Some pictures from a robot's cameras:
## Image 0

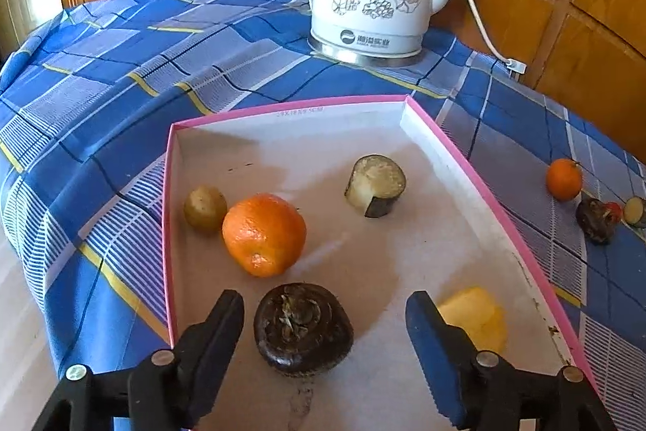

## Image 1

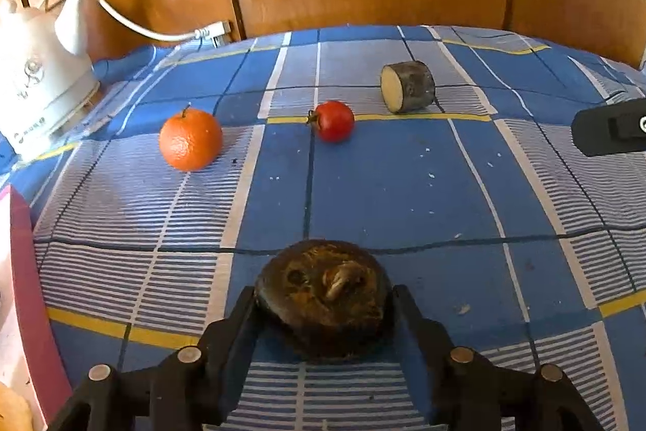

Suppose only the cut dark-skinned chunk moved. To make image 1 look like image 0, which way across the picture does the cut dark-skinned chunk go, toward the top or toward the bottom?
Toward the bottom
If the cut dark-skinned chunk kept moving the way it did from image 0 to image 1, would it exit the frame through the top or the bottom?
The top
